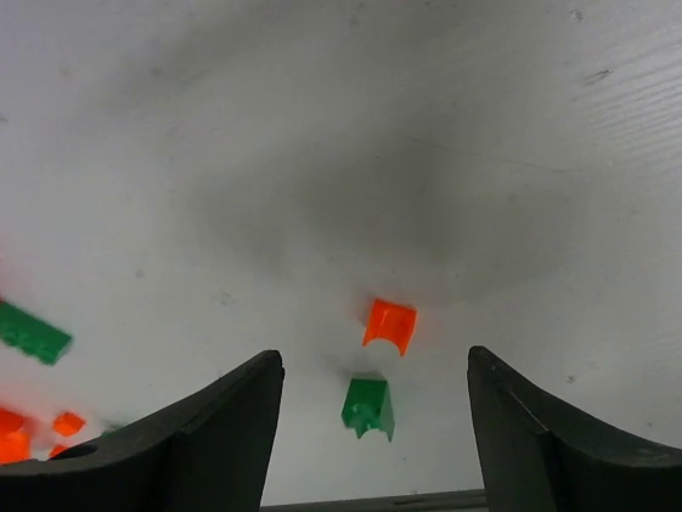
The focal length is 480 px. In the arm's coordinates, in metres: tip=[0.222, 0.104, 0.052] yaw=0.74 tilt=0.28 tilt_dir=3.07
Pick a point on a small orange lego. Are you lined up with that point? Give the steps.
Small orange lego: at (393, 321)
Spot straight below the gripper: (391, 302)
Error right in the image ≈ 0.001 m
Error up in the image ≈ -0.008 m
Image right, in the arm's axes = (cos(yaw), sin(yaw)) = (cos(0.74), sin(0.74)) = (0.738, 0.674)
Image up, in the arm's axes = (-sin(yaw), cos(yaw)) = (-0.674, 0.738)
Move = error right · image right + error up · image up = 0.001 · (0.738, 0.674) + (-0.008) · (-0.674, 0.738) = (0.006, -0.005) m
Goal = tip + move = (0.222, 0.104) + (0.006, -0.005) = (0.228, 0.099) m
Length of the move = √(0.006² + (-0.005)²) = 0.008 m
Lined up (within 0.02 m)? 0.008 < 0.02, so yes
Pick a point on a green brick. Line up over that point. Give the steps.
Green brick: at (26, 333)
Spot straight below the gripper: (391, 302)
Error right in the image ≈ -0.163 m
Error up in the image ≈ -0.034 m
Image right, in the arm's axes = (cos(yaw), sin(yaw)) = (cos(0.74), sin(0.74)) = (0.738, 0.674)
Image up, in the arm's axes = (-sin(yaw), cos(yaw)) = (-0.674, 0.738)
Move = error right · image right + error up · image up = -0.163 · (0.738, 0.674) + (-0.034) · (-0.674, 0.738) = (-0.097, -0.135) m
Goal = tip + move = (0.222, 0.104) + (-0.097, -0.135) = (0.125, -0.031) m
Length of the move = √((-0.097)² + (-0.135)²) = 0.166 m
Lined up to begin with (within 0.02 m)? 0.166 ≥ 0.02, so no
